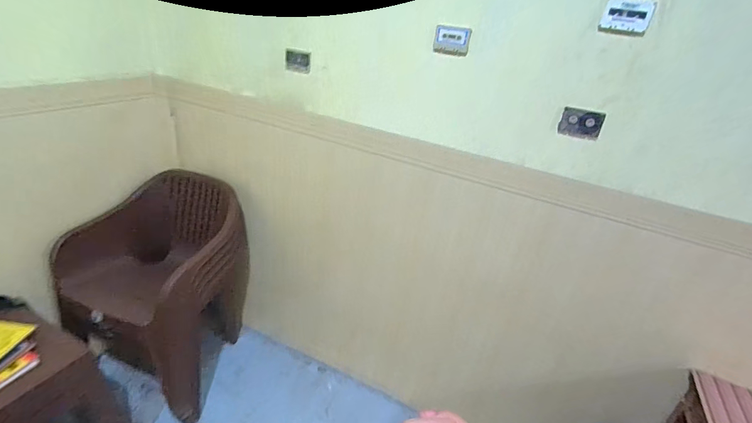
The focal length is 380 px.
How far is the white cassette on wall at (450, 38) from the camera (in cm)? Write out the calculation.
Opposite edges: (434, 38), (469, 43)
Physical size ≈ 10.1 cm
Apparent size = √((469 − 434)² + (43 − 38)²) = 35 px
Distance = focal length × physical size / apparent size = 380 × 10.1 / 35 = 109.7 cm
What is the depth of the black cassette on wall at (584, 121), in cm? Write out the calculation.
Opposite edges: (559, 119), (602, 127)
Physical size ≈ 11.6 cm
Apparent size = √((602 − 559)² + (127 − 119)²) = 44 px
Distance = focal length × physical size / apparent size = 380 × 11.6 / 44 = 100.2 cm
